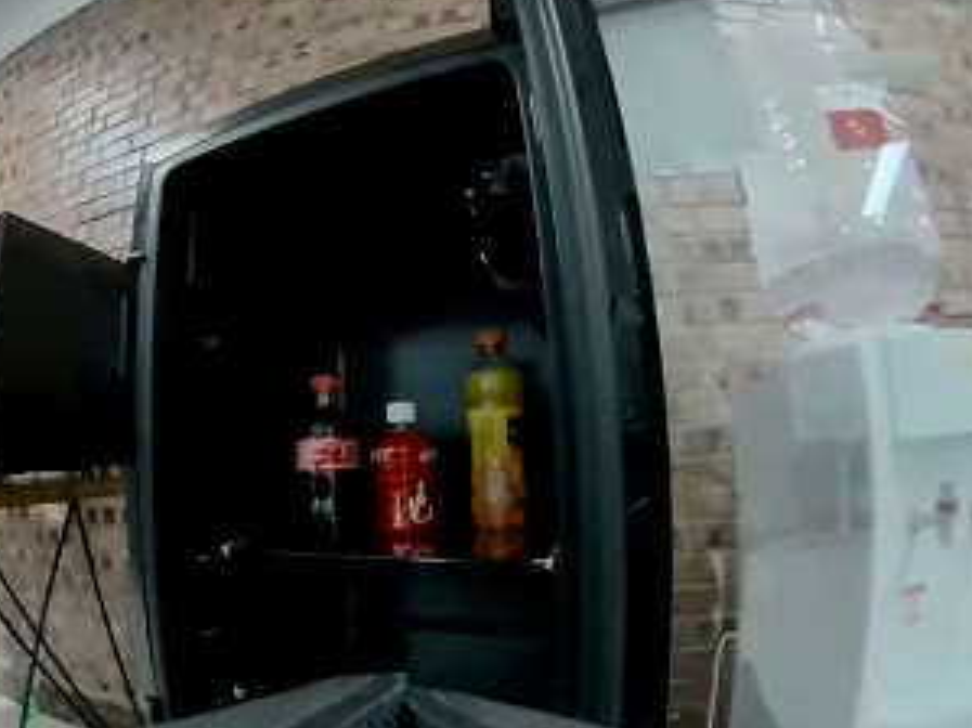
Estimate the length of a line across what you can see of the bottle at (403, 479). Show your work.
Physical span ~ 15.5 cm
Edge pixels: (403, 404), (403, 554)
Span in the image = 554 - 404 = 150 px
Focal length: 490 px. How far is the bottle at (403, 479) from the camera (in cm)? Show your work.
Distance = focal length * physical span / span in the image = 490 * 15.5 / 150 = 50.6 cm
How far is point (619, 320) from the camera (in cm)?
20.4
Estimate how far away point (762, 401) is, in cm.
20.3
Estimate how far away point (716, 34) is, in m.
0.201
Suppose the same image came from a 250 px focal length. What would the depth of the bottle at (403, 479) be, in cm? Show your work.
Distance = focal length * physical span / span in the image = 250 * 15.5 / 150 = 25.8 cm
